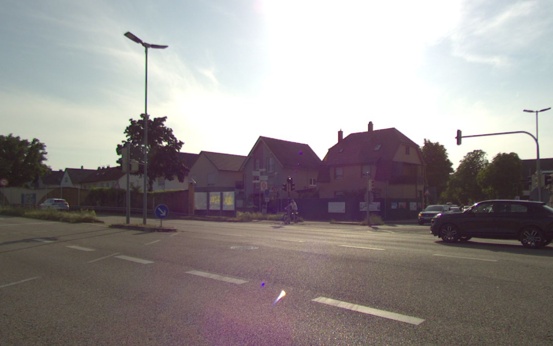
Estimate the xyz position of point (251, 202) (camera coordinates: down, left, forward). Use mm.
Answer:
(4314, 3614, 60213)

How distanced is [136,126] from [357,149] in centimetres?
2711

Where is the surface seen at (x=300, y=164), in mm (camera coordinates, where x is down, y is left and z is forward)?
(-1254, -3601, 59687)

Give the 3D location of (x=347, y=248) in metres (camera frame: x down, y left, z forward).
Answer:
(2.07, -2.03, 11.26)

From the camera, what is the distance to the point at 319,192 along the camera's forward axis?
51.5 metres

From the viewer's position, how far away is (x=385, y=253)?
10.0 m

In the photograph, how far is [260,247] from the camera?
10916mm

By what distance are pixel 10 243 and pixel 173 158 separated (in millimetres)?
38684

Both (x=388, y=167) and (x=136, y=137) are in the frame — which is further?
(x=136, y=137)

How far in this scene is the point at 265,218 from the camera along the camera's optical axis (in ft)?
113

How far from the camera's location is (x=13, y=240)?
13462 millimetres

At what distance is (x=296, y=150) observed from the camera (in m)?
62.7

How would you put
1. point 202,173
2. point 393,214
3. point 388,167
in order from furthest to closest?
point 202,173 → point 388,167 → point 393,214

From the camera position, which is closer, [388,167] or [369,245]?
[369,245]

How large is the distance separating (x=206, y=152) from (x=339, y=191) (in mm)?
28950

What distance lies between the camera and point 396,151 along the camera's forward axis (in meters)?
46.3

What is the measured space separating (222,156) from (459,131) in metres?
51.7

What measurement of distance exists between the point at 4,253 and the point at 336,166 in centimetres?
4172

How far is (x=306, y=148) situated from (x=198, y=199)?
1328 inches

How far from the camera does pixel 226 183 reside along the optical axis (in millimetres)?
67325

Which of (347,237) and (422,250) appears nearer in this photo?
(422,250)

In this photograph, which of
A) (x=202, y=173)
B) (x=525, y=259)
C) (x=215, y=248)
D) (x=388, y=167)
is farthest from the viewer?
(x=202, y=173)

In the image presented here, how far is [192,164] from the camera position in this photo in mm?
70581
